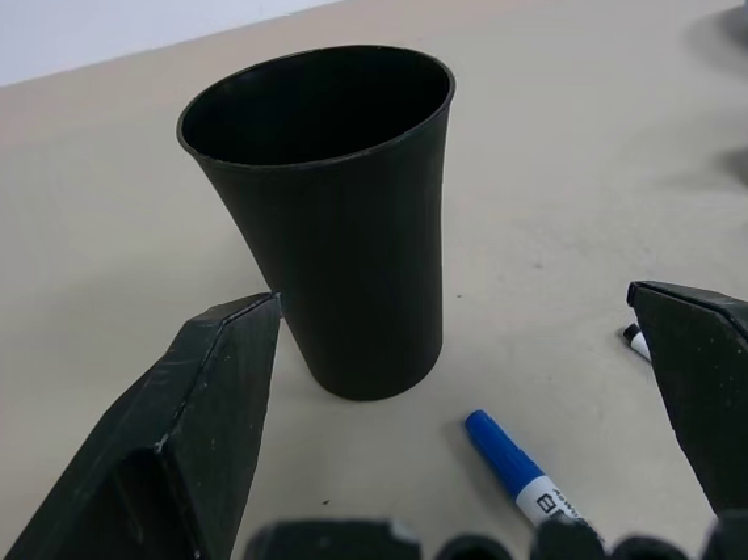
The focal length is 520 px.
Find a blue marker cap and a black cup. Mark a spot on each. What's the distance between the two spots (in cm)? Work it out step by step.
Blue marker cap: pixel (507, 460), depth ~ 16.5 cm
Black cup: pixel (361, 224), depth ~ 14.2 cm
Offset in the image plane ~ 8.7 cm
Depth offset = 16.5 - 14.2 = 2.3 cm
Distance = sqrt(offset in the image plane**2 + depth offset**2) = sqrt(8.7**2 + 2.3**2) = 9.0 cm
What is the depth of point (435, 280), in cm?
18.5
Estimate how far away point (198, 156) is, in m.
0.130
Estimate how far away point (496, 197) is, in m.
0.287
